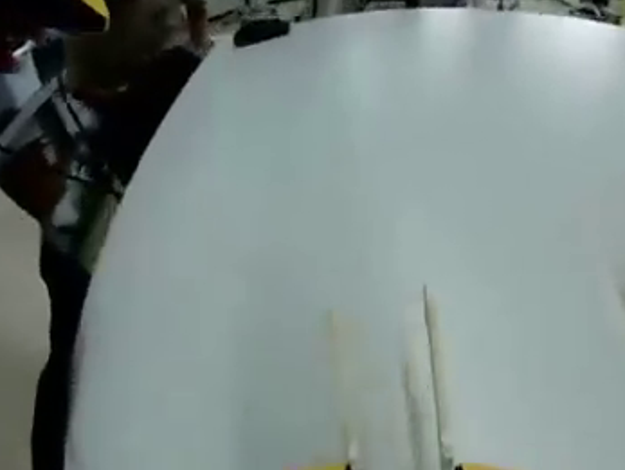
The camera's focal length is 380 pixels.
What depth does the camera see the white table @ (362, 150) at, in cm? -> 32 cm
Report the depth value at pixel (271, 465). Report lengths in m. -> 0.17 m
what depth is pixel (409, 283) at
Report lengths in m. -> 0.22 m
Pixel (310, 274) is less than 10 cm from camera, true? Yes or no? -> no
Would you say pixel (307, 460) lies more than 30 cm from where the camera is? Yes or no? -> no
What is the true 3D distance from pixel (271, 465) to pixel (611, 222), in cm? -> 28 cm
